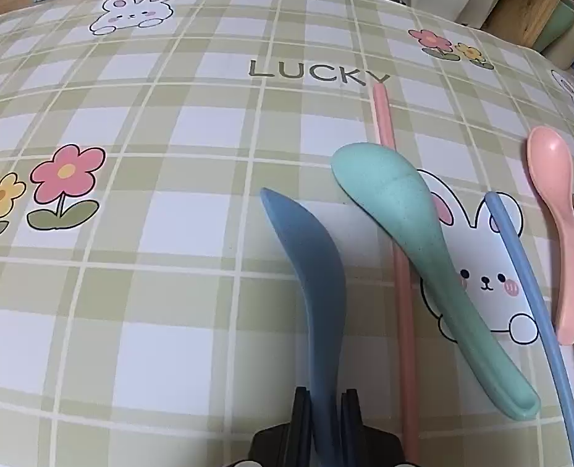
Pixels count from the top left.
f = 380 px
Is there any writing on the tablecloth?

Yes, there is a printed word on the tablecloth.

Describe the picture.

Black gripper fingers are at the handle of a blue plastic utensil over a checked tablecloth with cartoon bunnies and flowers, with spoons and thin sticks lying to the right.

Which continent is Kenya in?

Kenya is in Africa.

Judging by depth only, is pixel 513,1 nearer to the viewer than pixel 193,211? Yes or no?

No.

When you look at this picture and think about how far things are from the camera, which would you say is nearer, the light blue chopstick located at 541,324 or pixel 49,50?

It looks like the light blue chopstick located at 541,324 is nearer.

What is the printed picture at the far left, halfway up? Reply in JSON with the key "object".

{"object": "flowers"}

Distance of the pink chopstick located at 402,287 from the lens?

Depth: 6.0 inches.

